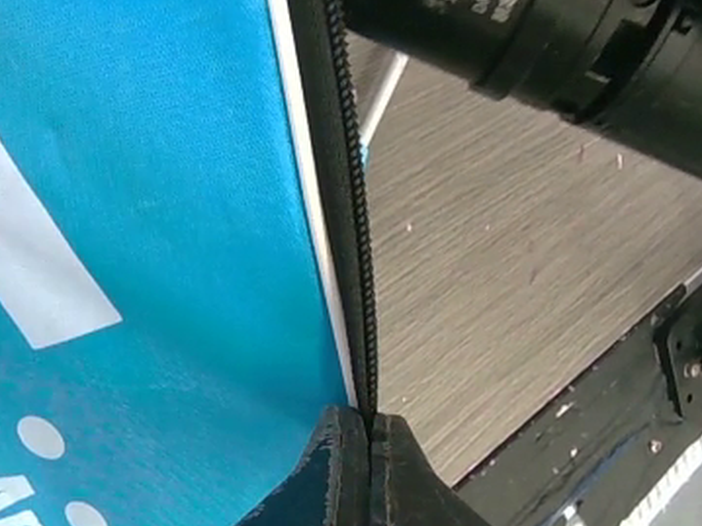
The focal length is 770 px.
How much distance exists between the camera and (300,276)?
0.138 meters

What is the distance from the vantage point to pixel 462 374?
36.8 centimetres

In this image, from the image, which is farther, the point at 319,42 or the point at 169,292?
the point at 169,292

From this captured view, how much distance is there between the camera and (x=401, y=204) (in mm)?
340

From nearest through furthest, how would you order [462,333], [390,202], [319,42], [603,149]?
[319,42] → [390,202] → [462,333] → [603,149]

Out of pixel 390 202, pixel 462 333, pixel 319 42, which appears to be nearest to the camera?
pixel 319 42

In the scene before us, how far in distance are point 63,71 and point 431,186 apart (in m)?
0.229

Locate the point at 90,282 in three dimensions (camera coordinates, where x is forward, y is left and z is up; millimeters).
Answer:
(153, 51, -4)

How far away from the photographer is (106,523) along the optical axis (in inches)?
6.91

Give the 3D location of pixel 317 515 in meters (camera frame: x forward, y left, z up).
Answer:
(0.089, 0.004, -0.030)

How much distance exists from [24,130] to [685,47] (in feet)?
0.397

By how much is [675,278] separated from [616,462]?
122 mm

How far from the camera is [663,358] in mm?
466

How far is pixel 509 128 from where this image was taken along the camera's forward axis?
37.7 centimetres

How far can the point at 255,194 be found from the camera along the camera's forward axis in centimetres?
13.6

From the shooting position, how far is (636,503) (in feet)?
1.519

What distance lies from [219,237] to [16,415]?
2.79 inches

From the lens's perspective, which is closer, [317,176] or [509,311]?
[317,176]

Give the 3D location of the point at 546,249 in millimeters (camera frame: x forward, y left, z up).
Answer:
(400, -102, 7)

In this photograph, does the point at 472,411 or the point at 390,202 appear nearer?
the point at 390,202

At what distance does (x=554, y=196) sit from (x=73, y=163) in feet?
0.986

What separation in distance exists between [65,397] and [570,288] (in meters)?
0.307

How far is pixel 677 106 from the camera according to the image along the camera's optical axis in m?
0.148
